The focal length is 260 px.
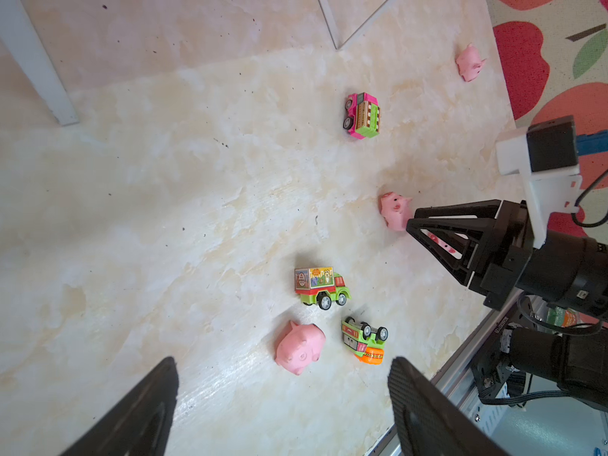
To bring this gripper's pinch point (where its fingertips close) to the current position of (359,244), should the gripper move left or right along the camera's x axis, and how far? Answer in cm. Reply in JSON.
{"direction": "right", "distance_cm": 7.3}

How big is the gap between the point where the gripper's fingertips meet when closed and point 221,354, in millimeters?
151

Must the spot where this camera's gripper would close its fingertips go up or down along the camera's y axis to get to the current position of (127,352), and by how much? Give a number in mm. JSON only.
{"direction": "down", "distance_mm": 39}

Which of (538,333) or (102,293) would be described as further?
(538,333)

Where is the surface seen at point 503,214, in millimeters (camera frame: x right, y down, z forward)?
(188, -12, 257)

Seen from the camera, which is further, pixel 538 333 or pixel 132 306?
pixel 538 333

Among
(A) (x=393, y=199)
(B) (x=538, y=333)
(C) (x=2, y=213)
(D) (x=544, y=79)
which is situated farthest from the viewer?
(D) (x=544, y=79)

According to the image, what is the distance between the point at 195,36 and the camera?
0.724 feet

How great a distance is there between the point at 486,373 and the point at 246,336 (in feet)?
1.298

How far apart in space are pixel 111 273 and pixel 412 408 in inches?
8.00

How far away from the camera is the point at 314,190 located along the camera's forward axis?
28.0 cm

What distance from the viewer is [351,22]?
32.1cm

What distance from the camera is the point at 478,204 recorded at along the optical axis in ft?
0.930

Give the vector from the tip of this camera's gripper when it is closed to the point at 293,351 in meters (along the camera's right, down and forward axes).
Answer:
(-0.002, 0.053, 0.133)

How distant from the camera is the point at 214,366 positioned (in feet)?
0.711

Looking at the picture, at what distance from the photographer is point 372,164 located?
32.7 centimetres

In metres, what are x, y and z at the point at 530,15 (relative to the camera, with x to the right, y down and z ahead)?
(0.432, -0.381, 0.516)

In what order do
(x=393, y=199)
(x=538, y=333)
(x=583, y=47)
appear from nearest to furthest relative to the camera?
(x=393, y=199) < (x=538, y=333) < (x=583, y=47)

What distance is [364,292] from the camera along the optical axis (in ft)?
1.017

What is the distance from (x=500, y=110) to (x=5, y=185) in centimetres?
69.4

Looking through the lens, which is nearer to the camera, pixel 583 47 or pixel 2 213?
pixel 2 213

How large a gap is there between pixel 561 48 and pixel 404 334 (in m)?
0.584

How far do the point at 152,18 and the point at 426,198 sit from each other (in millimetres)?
372

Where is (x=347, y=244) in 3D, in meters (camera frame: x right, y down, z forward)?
(0.049, 0.017, 0.300)

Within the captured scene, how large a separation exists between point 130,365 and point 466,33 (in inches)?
25.55

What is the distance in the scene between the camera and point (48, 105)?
0.539 ft

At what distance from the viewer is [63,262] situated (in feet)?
0.545
